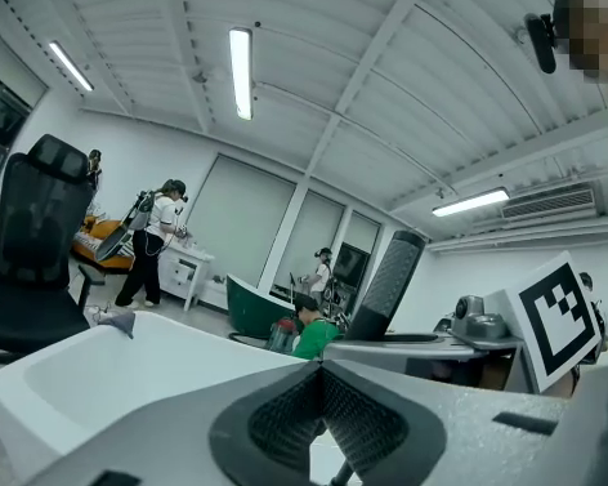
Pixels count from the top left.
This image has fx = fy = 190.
Prompt: Is the spot at x=357, y=237 at a shallower depth than the spot at x=229, y=97?
Response: no

Prompt: what is distance of the spot at x=190, y=312 to the camera
(Unit: meters) Tell me briefly.
Response: The depth of the spot at x=190, y=312 is 2.41m.

Prompt: Which is nearer in depth, the spot at x=159, y=155 or the spot at x=482, y=147? Answer in a sentence.
Response: From the camera's viewpoint, the closer of the spot at x=159, y=155 and the spot at x=482, y=147 is the spot at x=482, y=147.

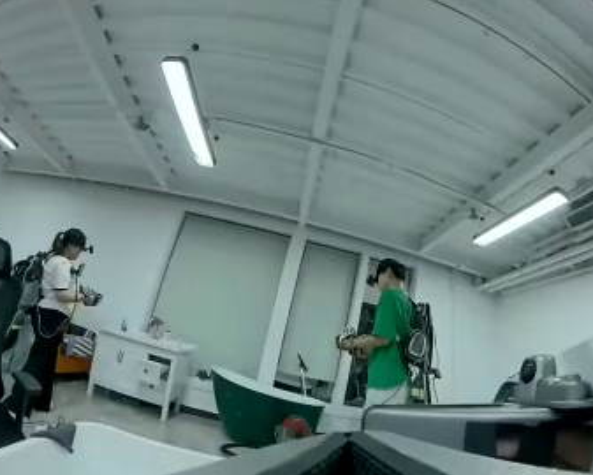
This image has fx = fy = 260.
Prompt: Is the spot at x=322, y=116 at a shallower depth than the spot at x=490, y=287?
Response: yes

Prompt: what is distance of the spot at x=161, y=389 to the camera
(Unit: meters) Tell me briefly.
Response: The depth of the spot at x=161, y=389 is 2.39m.

Prompt: Which is nearer in depth, the spot at x=347, y=150 or the spot at x=111, y=328? Answer in a sentence.
Response: From the camera's viewpoint, the closer of the spot at x=347, y=150 and the spot at x=111, y=328 is the spot at x=347, y=150.

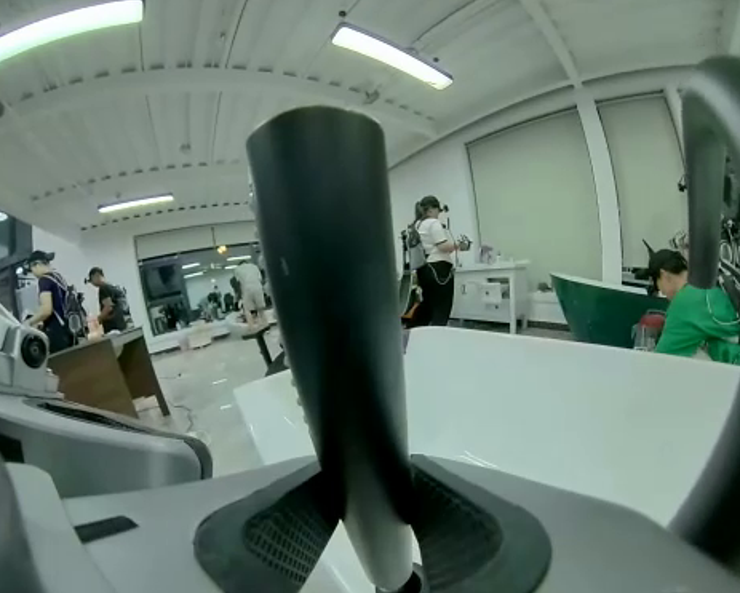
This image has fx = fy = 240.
Prompt: Is the spot at x=222, y=229 at a shallower depth than the spot at x=523, y=362?
Response: no

Prompt: what is distance of the spot at x=227, y=157 to the camera
(Unit: meters) Tell me briefly.
Response: The depth of the spot at x=227, y=157 is 3.18m.

Prompt: Which is nearer in depth, the spot at x=170, y=259 or the spot at x=493, y=127? Answer in a sentence.
Response: From the camera's viewpoint, the closer of the spot at x=170, y=259 and the spot at x=493, y=127 is the spot at x=493, y=127.

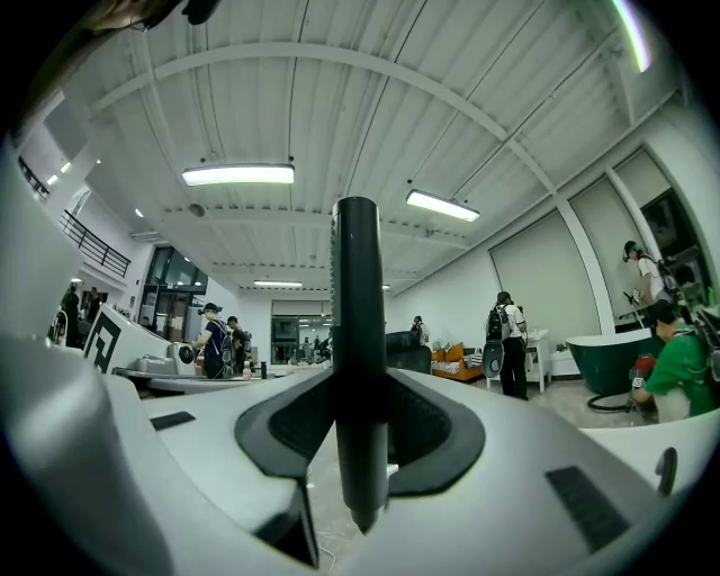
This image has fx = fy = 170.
Prompt: Is the spot at x=352, y=171 at a shallower depth than the spot at x=300, y=300?
Response: yes

Prompt: what is distance of the spot at x=383, y=221 to the camera
(Unit: meters) Tell me briefly.
Response: The depth of the spot at x=383, y=221 is 2.64m.

Prompt: Which is nearer in depth, the spot at x=393, y=288 or the spot at x=235, y=259? Answer in a sentence.
Response: From the camera's viewpoint, the closer of the spot at x=393, y=288 and the spot at x=235, y=259 is the spot at x=235, y=259.

